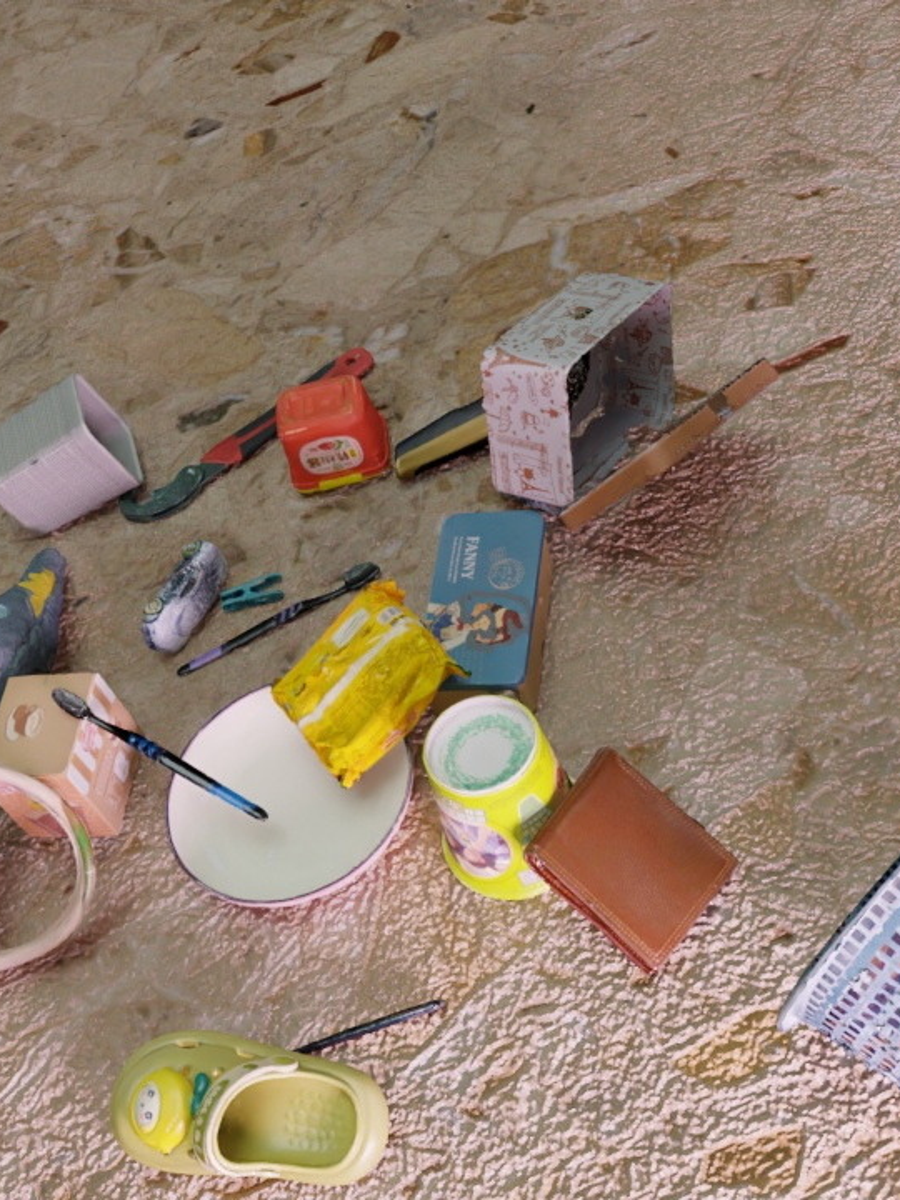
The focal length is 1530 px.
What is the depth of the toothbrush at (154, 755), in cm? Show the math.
Edge pixels: (52, 692), (265, 819)
Real size across the view ≈ 18.2 cm
Size in the image = √((265 - 52)² + (819 - 692)²) = 248 px
Distance from the camera = focal length · real size / size in the image = 1530 · 18.2 / 248 = 112.3 cm
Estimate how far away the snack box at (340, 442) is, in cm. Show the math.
Edge pixels: (319, 379), (349, 486)
Real size across the view ≈ 9.7 cm
Size in the image = √((349 - 319)² + (486 - 379)²) = 111 px
Distance from the camera = focal length · real size / size in the image = 1530 · 9.7 / 111 = 133.7 cm
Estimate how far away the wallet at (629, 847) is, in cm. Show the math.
Edge pixels: (561, 798), (697, 918)
Real size across the view ≈ 12.2 cm
Size in the image = √((697 - 561)² + (918 - 798)²) = 181 px
Distance from the camera = focal length · real size / size in the image = 1530 · 12.2 / 181 = 103.1 cm
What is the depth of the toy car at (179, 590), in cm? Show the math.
Edge pixels: (219, 548), (151, 650)
Real size across the view ≈ 10.2 cm
Size in the image = √((219 - 151)² + (650 - 548)²) = 123 px
Distance from the camera = focal length · real size / size in the image = 1530 · 10.2 / 123 = 126.9 cm
